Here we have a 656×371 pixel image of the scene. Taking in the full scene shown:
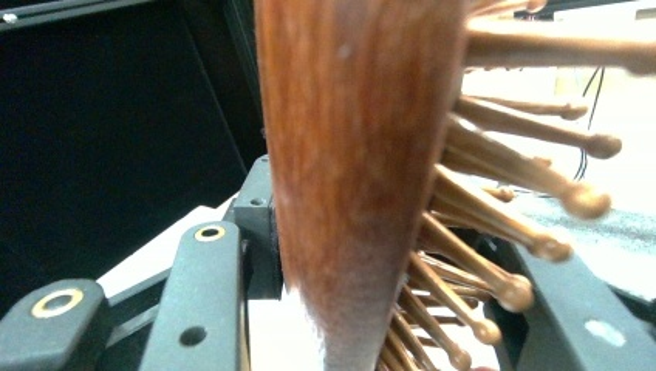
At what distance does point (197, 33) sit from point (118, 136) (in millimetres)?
431

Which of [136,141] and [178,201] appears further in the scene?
[178,201]

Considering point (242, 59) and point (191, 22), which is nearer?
point (191, 22)

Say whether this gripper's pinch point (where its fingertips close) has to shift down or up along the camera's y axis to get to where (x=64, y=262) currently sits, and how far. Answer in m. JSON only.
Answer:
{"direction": "down", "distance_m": 0.223}

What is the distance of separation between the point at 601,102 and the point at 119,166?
157.0 centimetres

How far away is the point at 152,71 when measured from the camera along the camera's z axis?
1.049 m

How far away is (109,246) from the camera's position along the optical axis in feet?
3.516

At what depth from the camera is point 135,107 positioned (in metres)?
1.033

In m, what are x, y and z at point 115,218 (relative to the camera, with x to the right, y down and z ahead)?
(-0.675, 0.107, 1.064)

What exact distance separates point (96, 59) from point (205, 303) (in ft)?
3.714

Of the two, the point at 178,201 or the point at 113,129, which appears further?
the point at 178,201

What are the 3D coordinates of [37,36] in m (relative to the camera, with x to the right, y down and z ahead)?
(-0.713, -0.367, 0.824)

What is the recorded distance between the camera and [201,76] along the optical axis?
46.50 inches

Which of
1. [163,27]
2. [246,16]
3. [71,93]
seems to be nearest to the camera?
[71,93]

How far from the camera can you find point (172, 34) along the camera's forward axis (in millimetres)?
1071

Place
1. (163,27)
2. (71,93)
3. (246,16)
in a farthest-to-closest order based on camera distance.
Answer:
(246,16), (163,27), (71,93)

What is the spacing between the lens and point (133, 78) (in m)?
1.012

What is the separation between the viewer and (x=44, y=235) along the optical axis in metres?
0.946

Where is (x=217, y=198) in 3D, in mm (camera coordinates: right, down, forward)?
(-433, 53, 1323)

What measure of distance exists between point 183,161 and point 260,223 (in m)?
1.213

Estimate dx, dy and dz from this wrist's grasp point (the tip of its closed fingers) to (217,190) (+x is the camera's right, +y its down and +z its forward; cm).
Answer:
(-43.9, 1.6, 120.3)

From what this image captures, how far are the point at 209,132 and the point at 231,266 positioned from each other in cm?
126.6

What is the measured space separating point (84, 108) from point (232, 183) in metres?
0.562

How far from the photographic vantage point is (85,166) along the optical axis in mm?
974

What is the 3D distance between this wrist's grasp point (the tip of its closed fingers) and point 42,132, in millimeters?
1095

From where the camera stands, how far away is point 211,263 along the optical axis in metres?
0.067

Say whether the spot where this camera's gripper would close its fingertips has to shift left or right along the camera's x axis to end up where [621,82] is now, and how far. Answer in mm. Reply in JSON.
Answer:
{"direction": "right", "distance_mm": 920}
